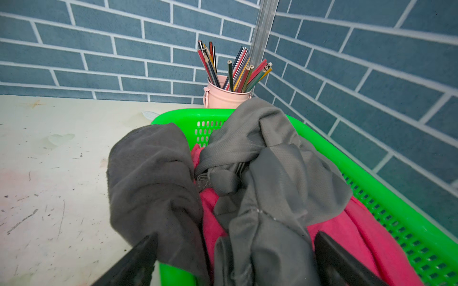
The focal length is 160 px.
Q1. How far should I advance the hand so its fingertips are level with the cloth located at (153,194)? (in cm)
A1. 1.9 cm

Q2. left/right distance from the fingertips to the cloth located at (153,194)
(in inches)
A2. 2.0 in left

